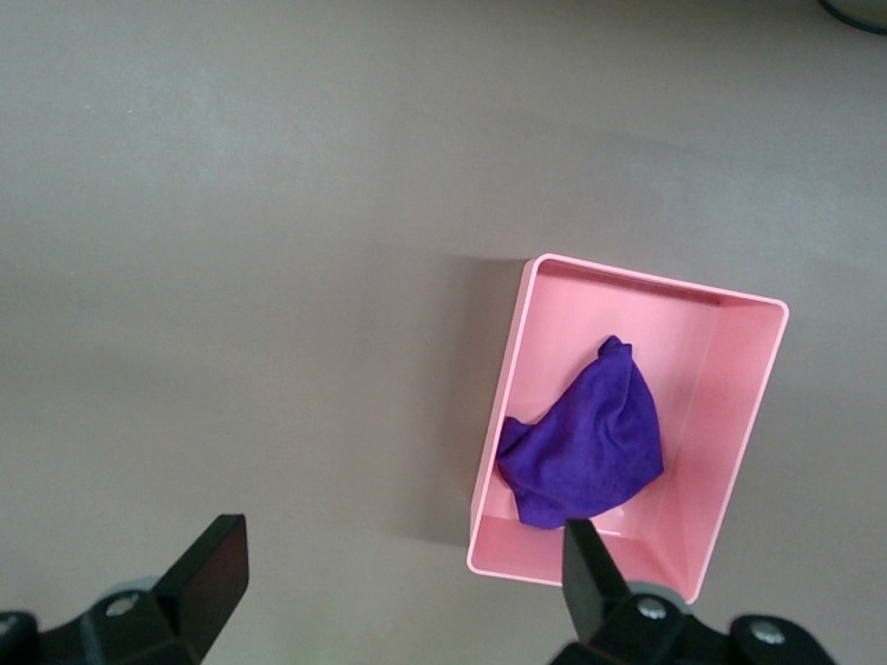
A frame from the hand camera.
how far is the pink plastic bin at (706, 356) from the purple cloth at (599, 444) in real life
Approximately 0.155 metres.

